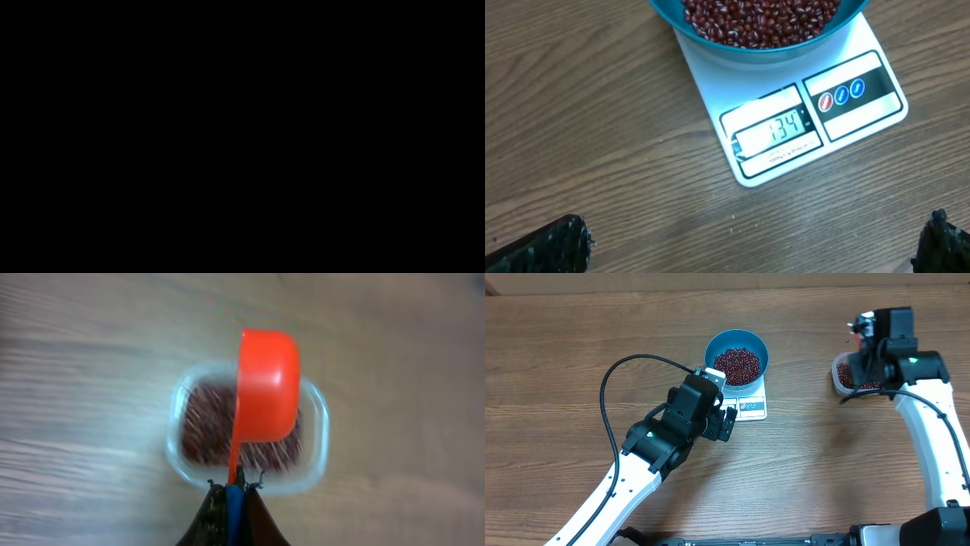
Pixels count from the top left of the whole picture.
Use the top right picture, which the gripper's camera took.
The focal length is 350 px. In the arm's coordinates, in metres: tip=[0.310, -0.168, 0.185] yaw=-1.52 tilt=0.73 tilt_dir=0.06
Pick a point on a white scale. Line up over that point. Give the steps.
White scale: at (860, 96)
Spot straight below the gripper: (760, 219)
Gap right in the picture ≈ 0.081 m
Gap up in the picture ≈ 0.096 m
Picture right, in the arm's axes = (cos(yaw), sin(yaw)) = (cos(-1.52), sin(-1.52)) = (0.051, -0.999)
Picture up, in the arm's axes = (-sin(yaw), cos(yaw)) = (0.999, 0.051)
Move = gap right · picture right + gap up · picture up = 0.081 · (0.051, -0.999) + 0.096 · (0.999, 0.051) = (0.100, -0.076) m
New position = tip + move = (0.310, -0.168) + (0.100, -0.076) = (0.410, -0.244) m
Distance to move = √(0.100² + (-0.076)²) = 0.126 m
Lined up to begin with (within 0.02 m)? 0.126 ≥ 0.02, so no
